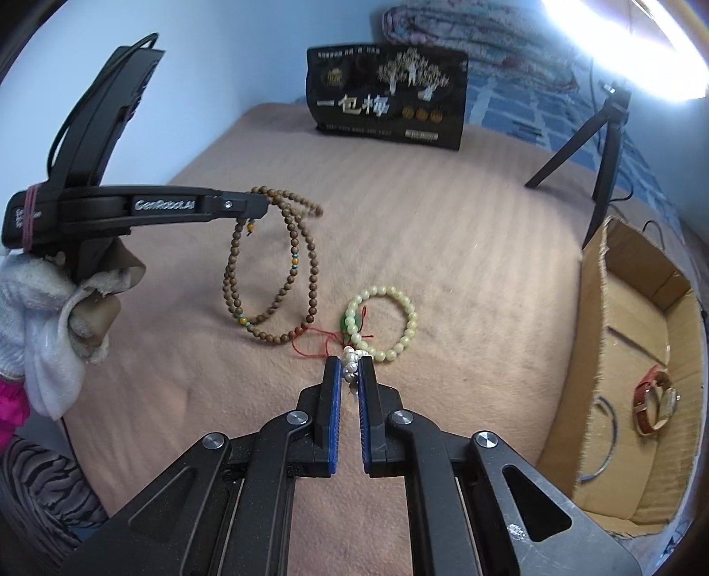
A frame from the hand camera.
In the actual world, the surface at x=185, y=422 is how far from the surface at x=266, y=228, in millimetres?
217 mm
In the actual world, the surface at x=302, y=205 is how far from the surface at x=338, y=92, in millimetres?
199 mm
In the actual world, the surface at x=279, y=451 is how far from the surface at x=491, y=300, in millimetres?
205 mm
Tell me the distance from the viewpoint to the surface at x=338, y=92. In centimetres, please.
32.2 cm
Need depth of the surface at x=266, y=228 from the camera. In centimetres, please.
28.9 cm
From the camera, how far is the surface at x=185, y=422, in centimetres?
18.8 cm
